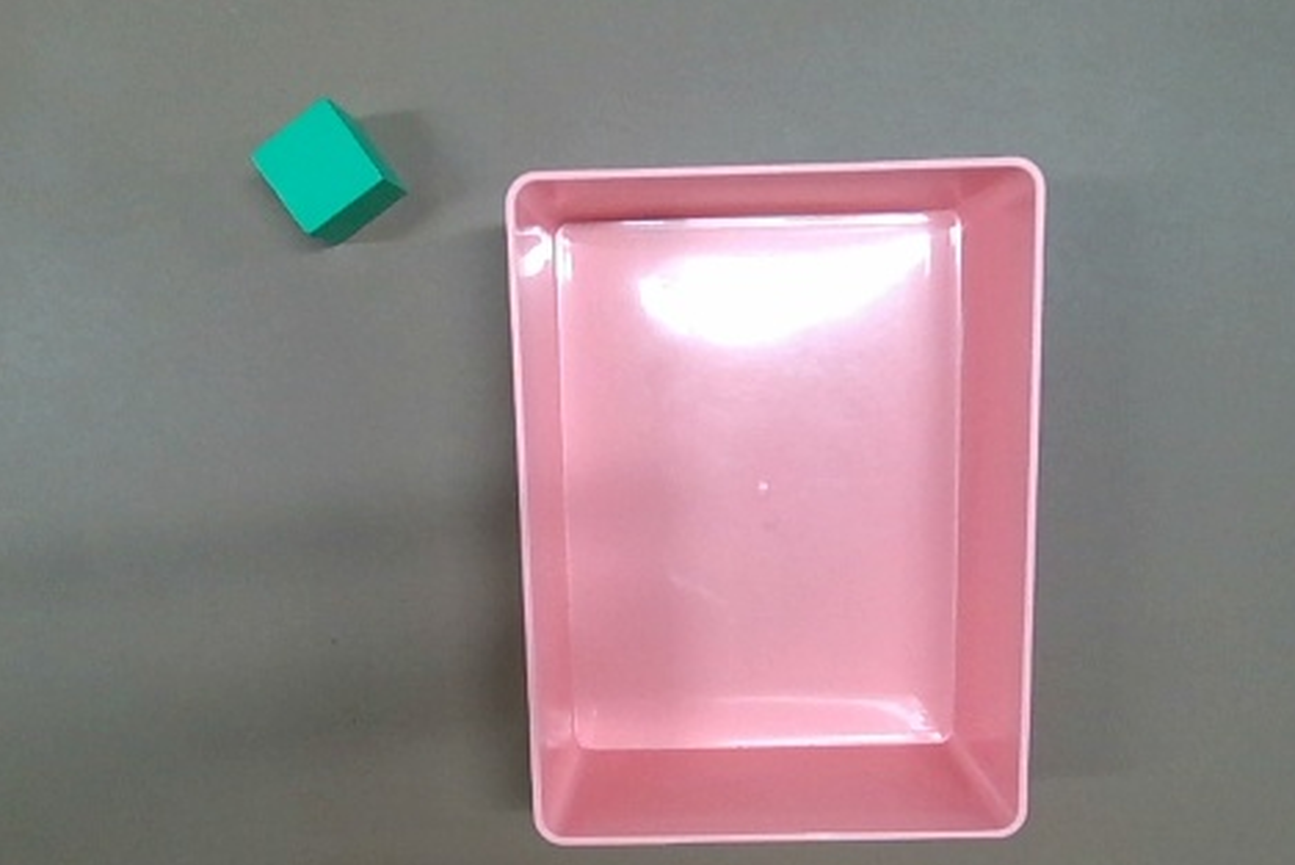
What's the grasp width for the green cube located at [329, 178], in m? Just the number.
0.055
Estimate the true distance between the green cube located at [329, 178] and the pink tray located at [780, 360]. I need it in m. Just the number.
0.252
